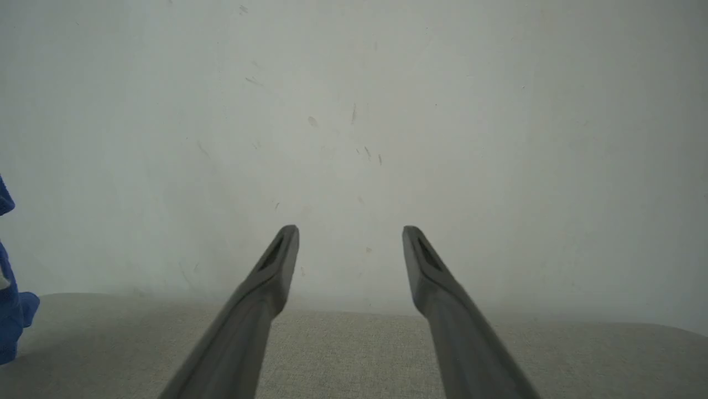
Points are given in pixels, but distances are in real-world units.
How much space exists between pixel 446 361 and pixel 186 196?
53.8 cm

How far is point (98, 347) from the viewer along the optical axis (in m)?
0.323

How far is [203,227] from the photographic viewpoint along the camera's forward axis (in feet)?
1.670

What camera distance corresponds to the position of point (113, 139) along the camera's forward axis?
19.03 inches

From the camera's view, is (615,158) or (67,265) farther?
(67,265)

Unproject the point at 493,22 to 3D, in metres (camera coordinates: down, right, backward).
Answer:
(-0.216, 0.174, -0.326)

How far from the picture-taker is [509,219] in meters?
0.396

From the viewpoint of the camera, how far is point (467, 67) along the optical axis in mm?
346

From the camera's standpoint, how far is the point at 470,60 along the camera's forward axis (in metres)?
0.342

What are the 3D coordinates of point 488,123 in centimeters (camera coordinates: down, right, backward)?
(-10.2, 18.2, -36.1)

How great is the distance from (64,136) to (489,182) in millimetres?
762

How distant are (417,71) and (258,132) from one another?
0.827ft

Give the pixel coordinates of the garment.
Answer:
(8, 321)

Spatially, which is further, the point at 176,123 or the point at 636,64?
the point at 176,123

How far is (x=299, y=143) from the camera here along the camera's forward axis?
0.420 meters

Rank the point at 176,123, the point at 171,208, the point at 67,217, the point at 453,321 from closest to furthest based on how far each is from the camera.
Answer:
1. the point at 453,321
2. the point at 176,123
3. the point at 171,208
4. the point at 67,217

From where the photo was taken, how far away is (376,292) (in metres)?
0.479

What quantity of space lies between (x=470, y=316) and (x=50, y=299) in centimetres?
70.1
